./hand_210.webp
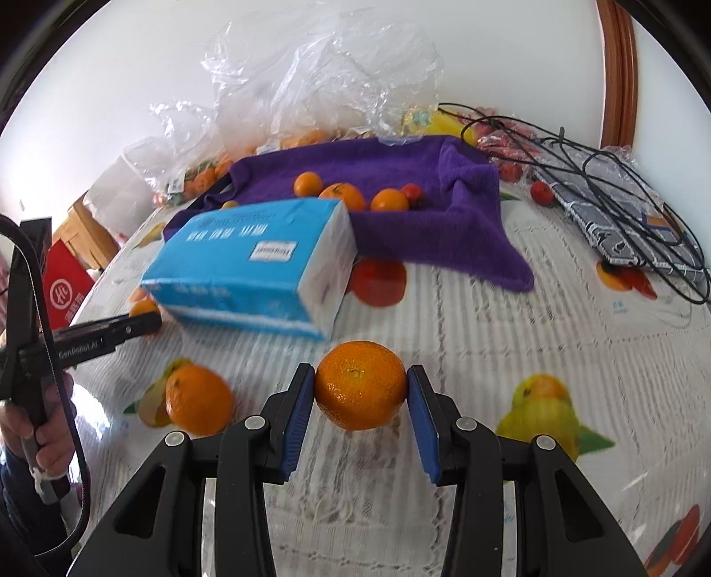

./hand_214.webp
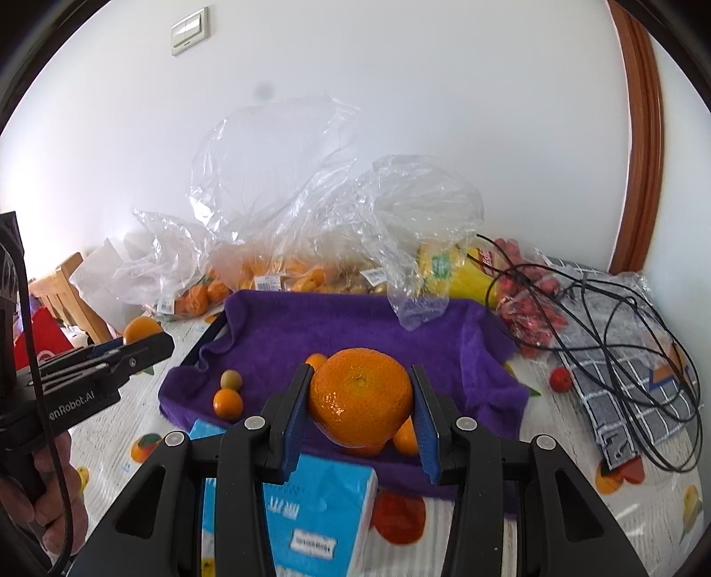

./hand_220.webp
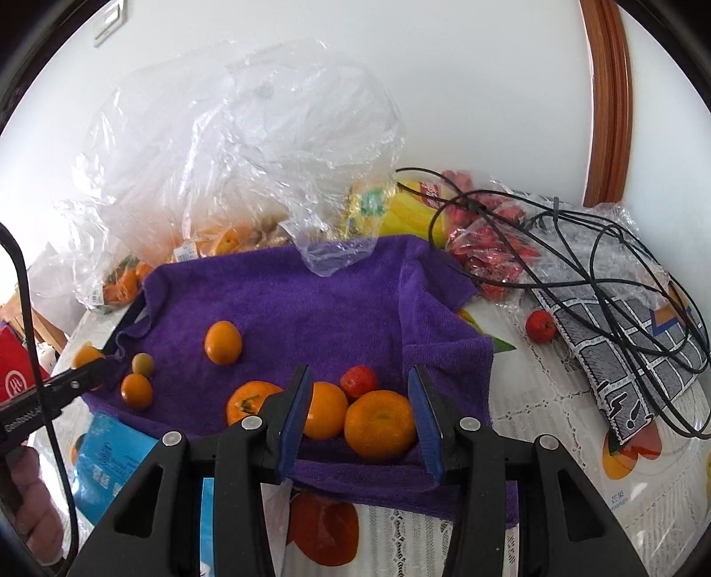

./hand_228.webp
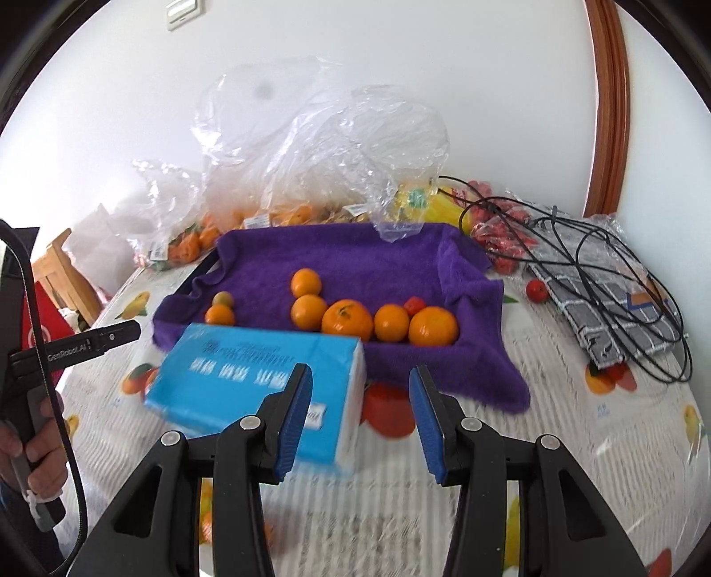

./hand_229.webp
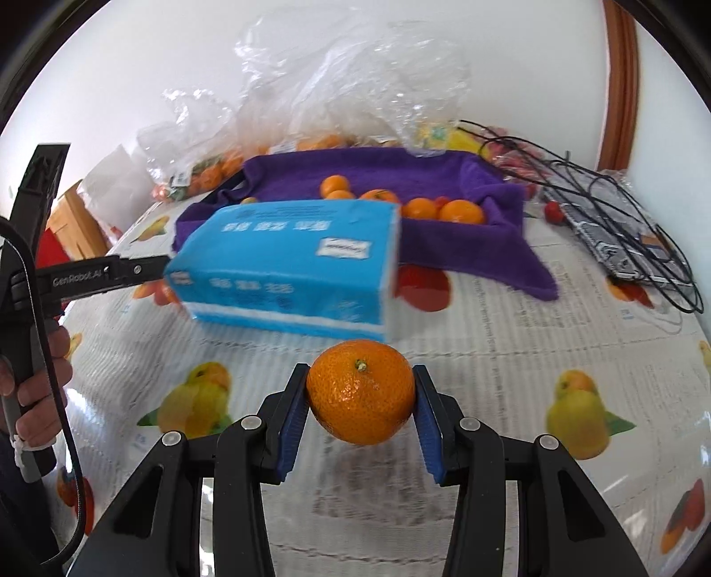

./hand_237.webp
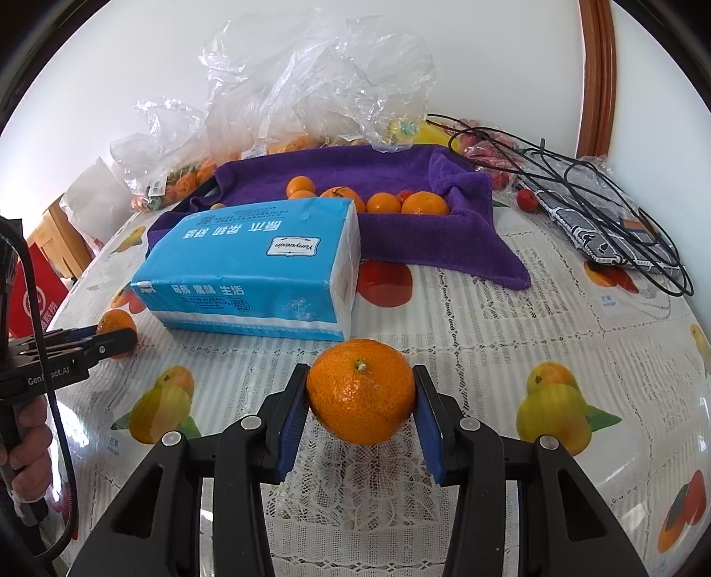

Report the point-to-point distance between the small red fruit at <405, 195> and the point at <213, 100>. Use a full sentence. The actual distance between the small red fruit at <405, 195> and the point at <213, 100> is close to 25.5 cm.
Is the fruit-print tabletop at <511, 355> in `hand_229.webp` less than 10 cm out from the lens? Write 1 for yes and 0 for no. 0
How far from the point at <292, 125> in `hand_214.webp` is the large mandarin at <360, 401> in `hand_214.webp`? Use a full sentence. From the large mandarin at <360, 401> in `hand_214.webp` to the point at <292, 125> in `hand_214.webp` it is 29.0 cm.
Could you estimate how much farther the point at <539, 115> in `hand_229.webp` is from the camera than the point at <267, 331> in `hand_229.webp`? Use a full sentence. The extra depth of the point at <539, 115> in `hand_229.webp` over the point at <267, 331> in `hand_229.webp` is 17.1 cm.
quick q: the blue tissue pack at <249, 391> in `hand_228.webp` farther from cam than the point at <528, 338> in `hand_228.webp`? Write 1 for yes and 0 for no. 0
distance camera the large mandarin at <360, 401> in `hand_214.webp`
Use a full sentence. Looking through the camera, the large mandarin at <360, 401> in `hand_214.webp` is about 8.8 cm away.
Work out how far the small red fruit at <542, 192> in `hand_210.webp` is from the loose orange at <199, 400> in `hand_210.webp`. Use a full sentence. Measured point to point, the small red fruit at <542, 192> in `hand_210.webp` and the loose orange at <199, 400> in `hand_210.webp` are 34.1 cm apart.
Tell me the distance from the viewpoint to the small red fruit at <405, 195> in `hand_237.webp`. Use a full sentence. The small red fruit at <405, 195> in `hand_237.webp` sits 23.8 cm from the camera.
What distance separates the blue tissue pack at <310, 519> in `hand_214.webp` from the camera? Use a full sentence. In camera coordinates, the blue tissue pack at <310, 519> in `hand_214.webp` has a depth of 12.4 cm.
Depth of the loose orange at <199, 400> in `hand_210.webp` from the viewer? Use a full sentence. The loose orange at <199, 400> in `hand_210.webp` is at a depth of 11.9 cm.
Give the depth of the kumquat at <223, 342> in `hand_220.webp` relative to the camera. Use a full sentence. The z-distance from the camera to the kumquat at <223, 342> in `hand_220.webp` is 19.5 cm.
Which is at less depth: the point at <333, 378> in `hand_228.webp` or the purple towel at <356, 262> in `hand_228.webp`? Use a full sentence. Comparing the point at <333, 378> in `hand_228.webp` with the purple towel at <356, 262> in `hand_228.webp`, the nearer to the camera is the point at <333, 378> in `hand_228.webp`.
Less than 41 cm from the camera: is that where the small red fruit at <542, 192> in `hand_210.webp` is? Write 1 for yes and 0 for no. 1
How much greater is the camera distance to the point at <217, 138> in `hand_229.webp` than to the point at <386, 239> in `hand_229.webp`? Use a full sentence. The range offset of the point at <217, 138> in `hand_229.webp` beyond the point at <386, 239> in `hand_229.webp` is 14.2 cm.
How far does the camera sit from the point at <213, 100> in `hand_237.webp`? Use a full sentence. Relative to the camera, the point at <213, 100> in `hand_237.webp` sits at a depth of 22.0 cm.
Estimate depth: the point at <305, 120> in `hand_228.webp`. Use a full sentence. The distance from the camera to the point at <305, 120> in `hand_228.webp` is 26.1 cm.
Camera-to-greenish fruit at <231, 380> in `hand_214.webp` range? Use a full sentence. The greenish fruit at <231, 380> in `hand_214.webp` is at a depth of 26.4 cm.
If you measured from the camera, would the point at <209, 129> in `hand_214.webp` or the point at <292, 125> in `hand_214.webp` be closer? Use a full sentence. In the comparison between the point at <209, 129> in `hand_214.webp` and the point at <292, 125> in `hand_214.webp`, the closer to the camera is the point at <292, 125> in `hand_214.webp`.
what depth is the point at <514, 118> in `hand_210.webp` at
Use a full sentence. The depth of the point at <514, 118> in `hand_210.webp` is 28.8 cm.
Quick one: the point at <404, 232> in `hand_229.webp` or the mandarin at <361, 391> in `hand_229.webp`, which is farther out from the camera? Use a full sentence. Between the mandarin at <361, 391> in `hand_229.webp` and the point at <404, 232> in `hand_229.webp`, the object deeper in the scene is the point at <404, 232> in `hand_229.webp`.
